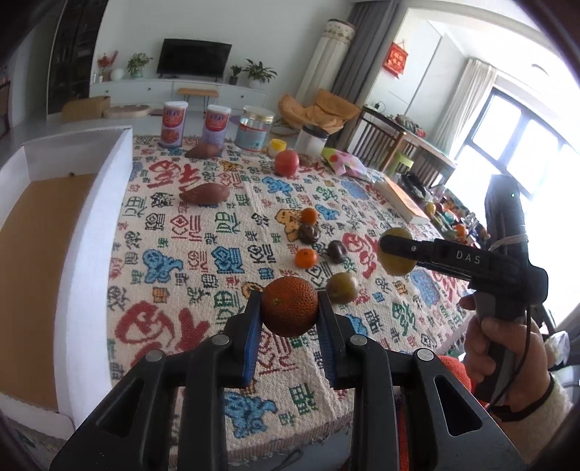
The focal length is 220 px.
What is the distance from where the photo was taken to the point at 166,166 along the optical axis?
1.419 ft

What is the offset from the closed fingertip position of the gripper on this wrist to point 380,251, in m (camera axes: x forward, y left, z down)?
(0.101, -0.102, -0.022)

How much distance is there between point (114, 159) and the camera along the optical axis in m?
0.238

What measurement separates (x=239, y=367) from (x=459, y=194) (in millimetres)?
3589

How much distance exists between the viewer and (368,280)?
0.388 metres

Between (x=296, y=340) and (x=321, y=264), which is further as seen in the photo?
(x=321, y=264)

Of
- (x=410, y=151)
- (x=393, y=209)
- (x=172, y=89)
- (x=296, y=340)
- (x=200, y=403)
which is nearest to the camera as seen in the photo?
(x=200, y=403)

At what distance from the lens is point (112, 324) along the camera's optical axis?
7.37 inches

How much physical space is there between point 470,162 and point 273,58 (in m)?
3.090

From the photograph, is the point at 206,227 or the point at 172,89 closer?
the point at 206,227

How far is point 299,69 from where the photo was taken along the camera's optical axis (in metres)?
2.353

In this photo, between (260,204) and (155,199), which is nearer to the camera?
(155,199)

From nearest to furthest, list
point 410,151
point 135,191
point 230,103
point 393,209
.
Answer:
point 135,191 → point 393,209 → point 230,103 → point 410,151

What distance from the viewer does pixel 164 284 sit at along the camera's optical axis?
253mm

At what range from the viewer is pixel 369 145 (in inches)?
86.35

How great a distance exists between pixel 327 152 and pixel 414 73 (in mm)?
2700

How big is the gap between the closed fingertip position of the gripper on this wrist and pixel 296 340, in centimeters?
16.2

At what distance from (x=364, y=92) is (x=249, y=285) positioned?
2727 millimetres

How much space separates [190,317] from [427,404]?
10.03 inches

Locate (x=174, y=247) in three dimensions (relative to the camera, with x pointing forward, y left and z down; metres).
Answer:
(0.298, 0.165, 0.011)

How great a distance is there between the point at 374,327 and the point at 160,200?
0.421 m

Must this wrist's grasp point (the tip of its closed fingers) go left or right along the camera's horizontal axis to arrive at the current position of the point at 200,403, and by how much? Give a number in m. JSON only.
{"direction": "left", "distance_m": 0.023}

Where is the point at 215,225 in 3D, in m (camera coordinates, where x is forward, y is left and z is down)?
(0.358, 0.120, -0.024)

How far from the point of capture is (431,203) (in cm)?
94.0

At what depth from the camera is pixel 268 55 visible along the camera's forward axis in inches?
83.17

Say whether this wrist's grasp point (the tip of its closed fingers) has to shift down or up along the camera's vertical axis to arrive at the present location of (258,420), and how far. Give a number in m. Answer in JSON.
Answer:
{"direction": "down", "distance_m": 0.155}

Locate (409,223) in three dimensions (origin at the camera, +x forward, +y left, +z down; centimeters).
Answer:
(63.3, -38.5, -5.3)
